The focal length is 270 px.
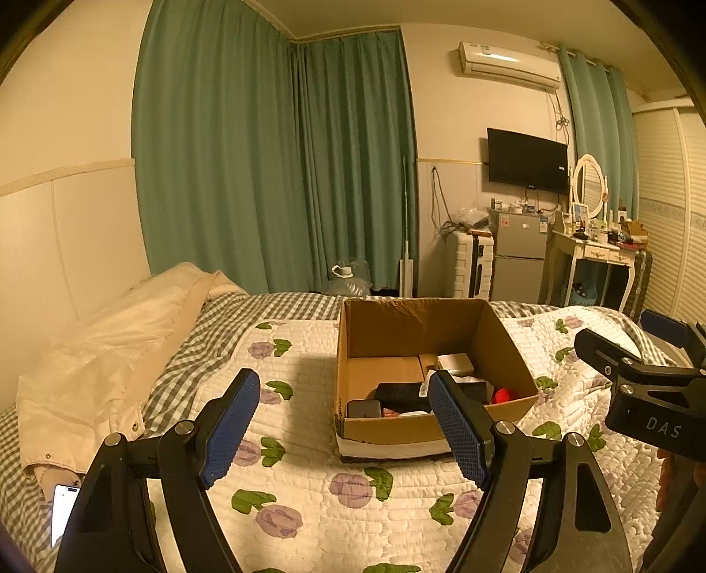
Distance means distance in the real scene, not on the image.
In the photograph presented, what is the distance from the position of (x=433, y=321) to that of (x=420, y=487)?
23.9cm

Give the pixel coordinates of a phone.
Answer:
(64, 511)

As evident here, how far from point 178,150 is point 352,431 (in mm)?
1235

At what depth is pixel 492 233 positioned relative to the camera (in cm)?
157.8

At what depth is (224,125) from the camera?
108.4 centimetres

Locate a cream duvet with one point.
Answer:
(110, 348)

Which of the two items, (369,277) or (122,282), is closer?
(122,282)

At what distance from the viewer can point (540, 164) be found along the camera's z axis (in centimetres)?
148.6

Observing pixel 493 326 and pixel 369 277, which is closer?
pixel 493 326

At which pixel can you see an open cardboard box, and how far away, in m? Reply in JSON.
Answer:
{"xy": [417, 325], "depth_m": 0.398}

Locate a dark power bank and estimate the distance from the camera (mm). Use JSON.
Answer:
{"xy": [363, 408], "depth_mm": 301}

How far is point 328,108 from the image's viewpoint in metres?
1.86

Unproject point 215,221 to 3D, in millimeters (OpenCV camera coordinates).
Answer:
(-629, -400, 1197)

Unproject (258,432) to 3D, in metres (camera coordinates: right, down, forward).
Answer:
(-0.102, 0.158, 0.292)

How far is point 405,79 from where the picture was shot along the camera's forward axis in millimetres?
1596

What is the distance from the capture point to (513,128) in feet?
4.92

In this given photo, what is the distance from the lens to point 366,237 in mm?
2241

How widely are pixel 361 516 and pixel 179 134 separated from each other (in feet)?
4.45

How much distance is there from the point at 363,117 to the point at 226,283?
6.143 ft

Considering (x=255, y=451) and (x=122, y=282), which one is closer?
(x=255, y=451)

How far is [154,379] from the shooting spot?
0.33 meters
